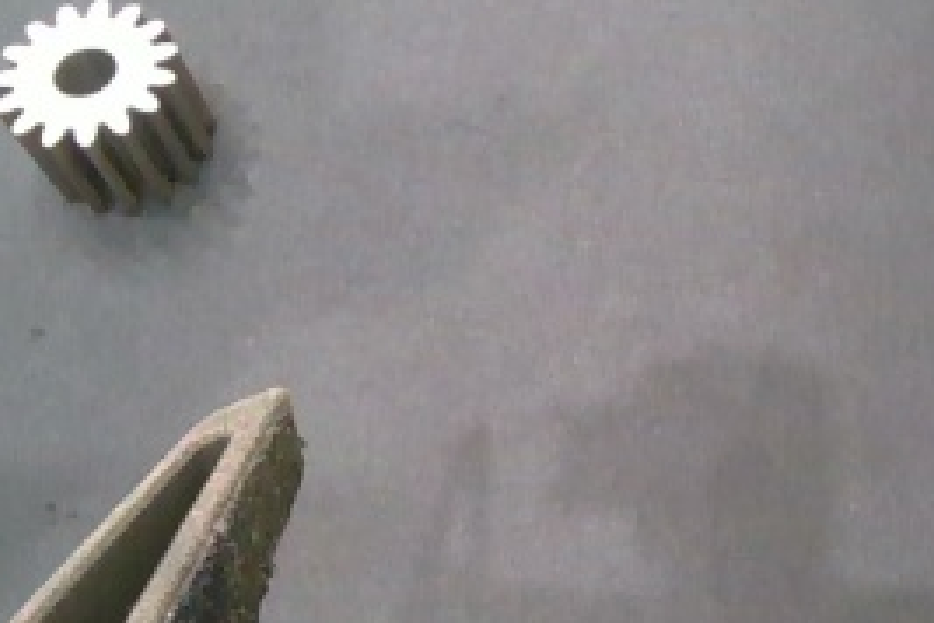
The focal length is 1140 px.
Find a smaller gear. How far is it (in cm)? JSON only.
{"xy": [106, 113], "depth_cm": 25.1}
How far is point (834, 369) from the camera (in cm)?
25.2
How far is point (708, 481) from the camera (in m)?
0.24
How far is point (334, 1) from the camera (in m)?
0.30
